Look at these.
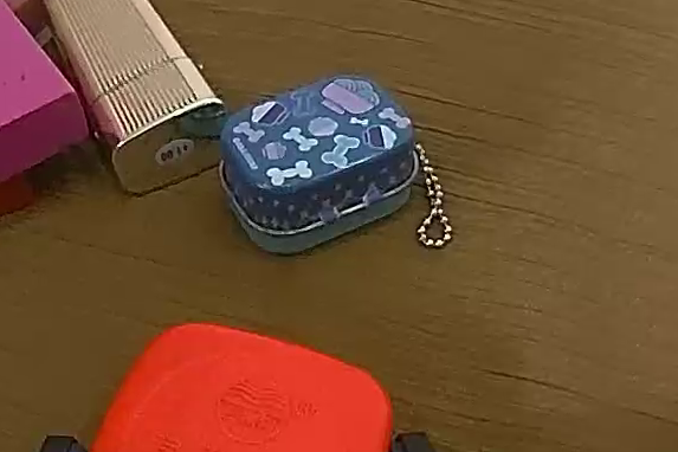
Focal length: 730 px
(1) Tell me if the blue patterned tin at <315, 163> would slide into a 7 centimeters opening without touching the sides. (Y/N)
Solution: Y
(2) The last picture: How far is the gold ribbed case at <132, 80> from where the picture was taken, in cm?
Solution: 16.4
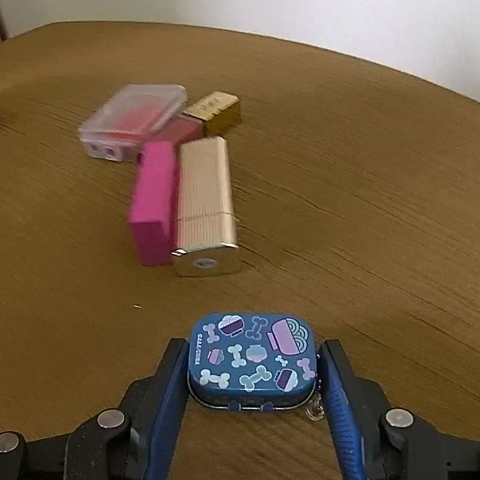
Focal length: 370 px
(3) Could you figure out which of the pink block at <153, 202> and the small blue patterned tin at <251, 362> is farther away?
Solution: pink block
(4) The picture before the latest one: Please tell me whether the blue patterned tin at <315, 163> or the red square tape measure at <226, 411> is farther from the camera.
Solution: blue patterned tin
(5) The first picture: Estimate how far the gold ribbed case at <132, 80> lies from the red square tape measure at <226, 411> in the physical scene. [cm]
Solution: 8.7
